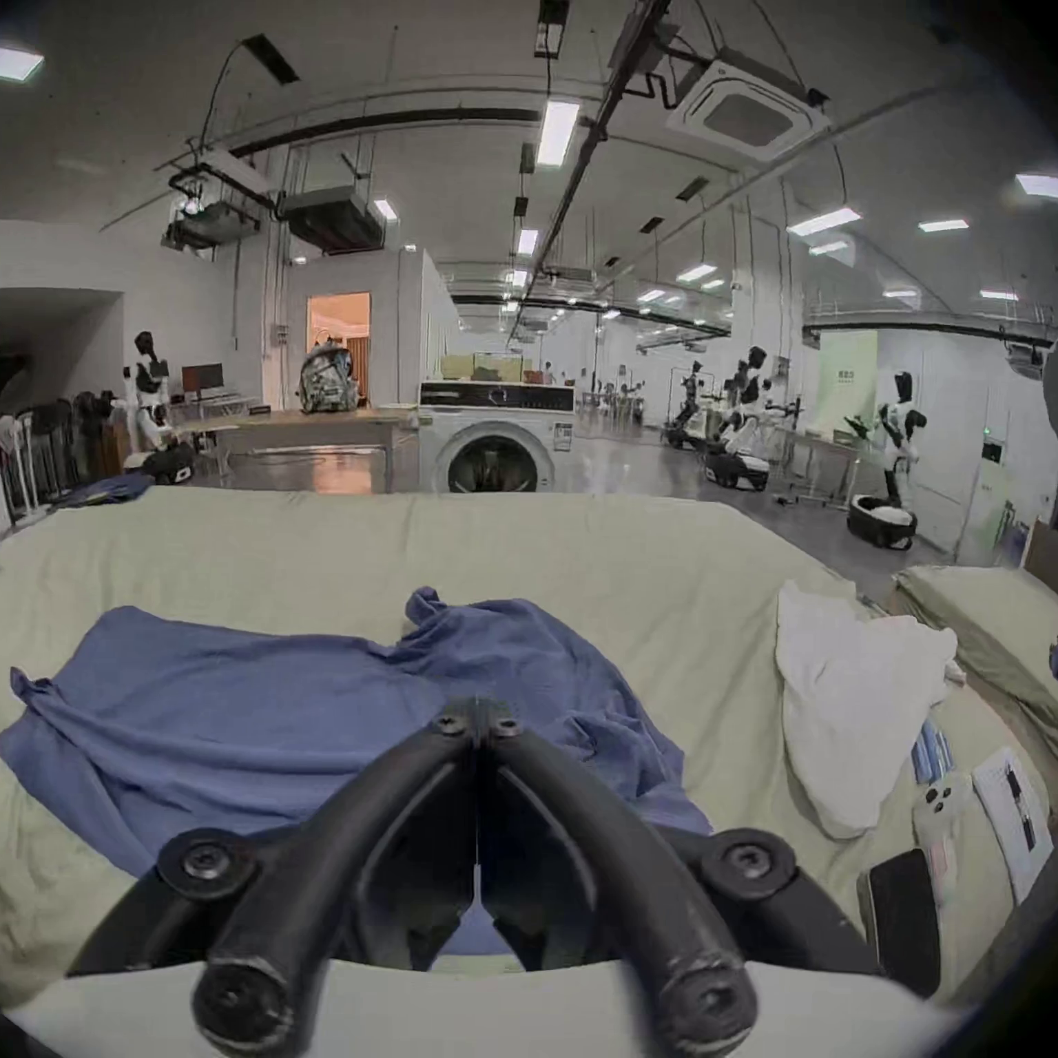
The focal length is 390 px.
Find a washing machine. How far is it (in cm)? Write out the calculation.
Location: (487, 435)
Endpoints: (419, 437), (572, 437)
Span in pixels = 572 − 419 = 153 px
True span ≈ 57.7 cm
Distance = focal length × true span ÷ span in pixels = 390 × 57.7 ÷ 153 = 147.1 cm
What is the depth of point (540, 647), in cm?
38.4
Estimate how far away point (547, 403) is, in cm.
139.2
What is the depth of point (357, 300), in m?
5.72
